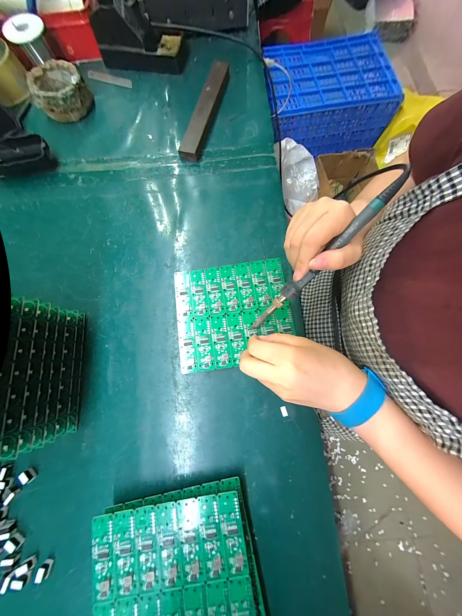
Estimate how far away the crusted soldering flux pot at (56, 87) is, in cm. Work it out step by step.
Endpoints: (45, 63), (79, 121)
True span ≈ 11.8 cm
Span in the image = √((79 − 45)² + (121 − 63)²) = 67 px
Focal length ≈ 190 px
Depth = focal length × true span ÷ span in the image = 190 × 11.8 ÷ 67 = 33.5 cm
